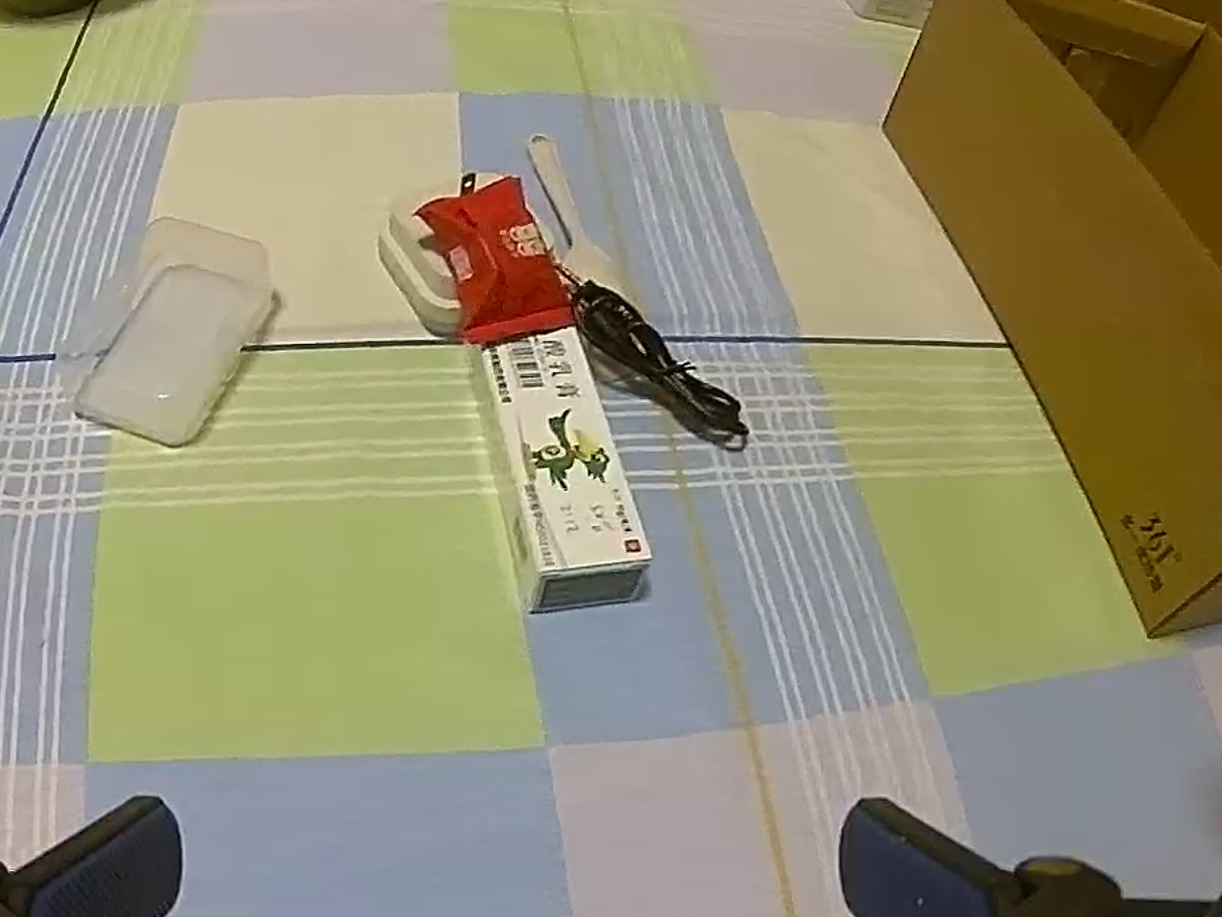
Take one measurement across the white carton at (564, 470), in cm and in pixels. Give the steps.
Physical size ~ 4.3 cm
Opposite edges: (497, 485), (619, 459)
Apparent size = sqrt((619 - 497)**2 + (485 - 459)**2) = 125 px
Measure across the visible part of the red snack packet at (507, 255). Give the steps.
Physical size ~ 3.7 cm
Opposite edges: (453, 275), (544, 242)
Apparent size = sqrt((544 - 453)**2 + (275 - 242)**2) = 97 px
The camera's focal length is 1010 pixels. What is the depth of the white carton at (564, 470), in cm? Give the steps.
Distance from the camera = focal length * physical size / apparent size = 1010 * 4.3 / 125 = 34.7 cm
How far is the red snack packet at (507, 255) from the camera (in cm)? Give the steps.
Distance from the camera = focal length * physical size / apparent size = 1010 * 3.7 / 97 = 38.5 cm
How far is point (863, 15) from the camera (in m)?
0.598
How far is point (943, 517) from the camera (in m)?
0.389
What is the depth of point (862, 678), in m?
0.346
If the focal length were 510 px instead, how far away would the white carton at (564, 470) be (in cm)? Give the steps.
Distance from the camera = focal length * physical size / apparent size = 510 * 4.3 / 125 = 17.5 cm
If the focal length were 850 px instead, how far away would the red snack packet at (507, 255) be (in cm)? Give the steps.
Distance from the camera = focal length * physical size / apparent size = 850 * 3.7 / 97 = 32.4 cm
